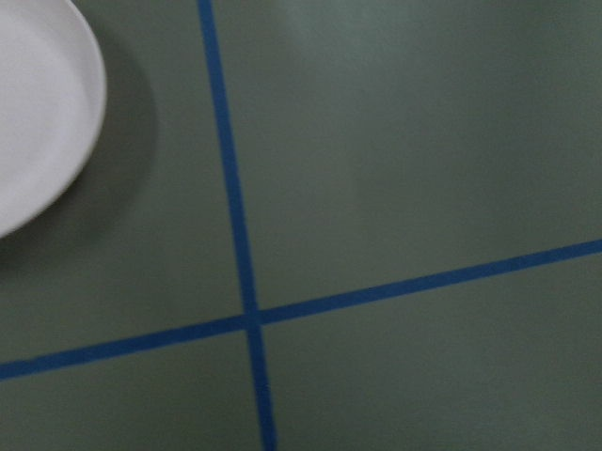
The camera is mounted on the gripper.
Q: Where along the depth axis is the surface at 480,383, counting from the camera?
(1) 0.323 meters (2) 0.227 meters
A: 1
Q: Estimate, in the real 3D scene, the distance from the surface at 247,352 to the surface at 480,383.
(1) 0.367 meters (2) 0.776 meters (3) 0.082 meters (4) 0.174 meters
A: 4
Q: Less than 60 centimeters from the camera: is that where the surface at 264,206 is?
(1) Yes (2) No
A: 1
